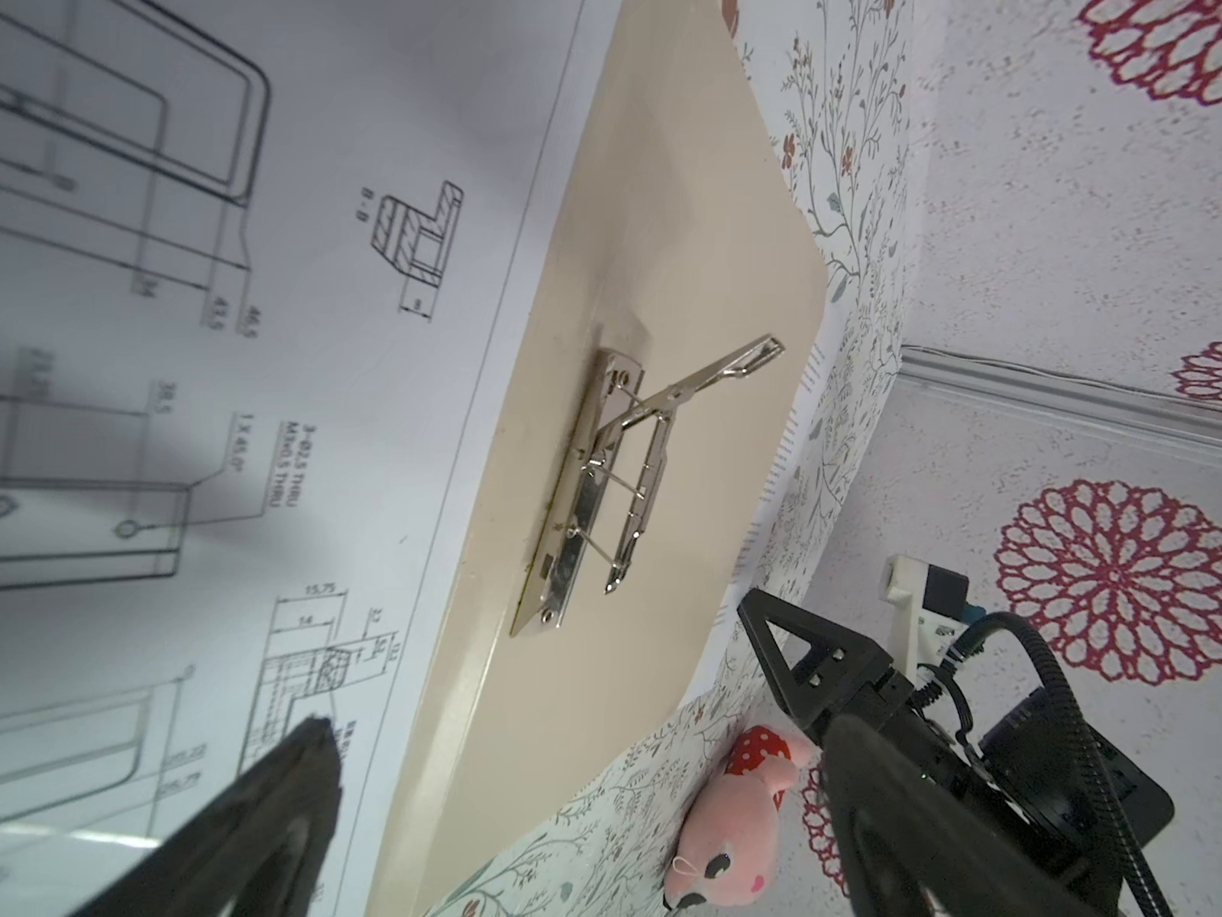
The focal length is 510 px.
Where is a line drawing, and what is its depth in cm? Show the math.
Location: (412, 237)
Opposite edges: (372, 233), (448, 253)
Apparent span = √((448 - 372)² + (253 - 233)²) = 79 px
Real span ≈ 1.6 cm
Depth = focal length × real span / apparent span = 510 × 1.6 / 79 = 10.3 cm
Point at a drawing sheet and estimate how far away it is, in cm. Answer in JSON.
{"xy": [229, 205], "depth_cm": 8.4}
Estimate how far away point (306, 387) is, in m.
0.102
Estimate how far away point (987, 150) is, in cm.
41.0
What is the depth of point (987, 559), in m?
0.620
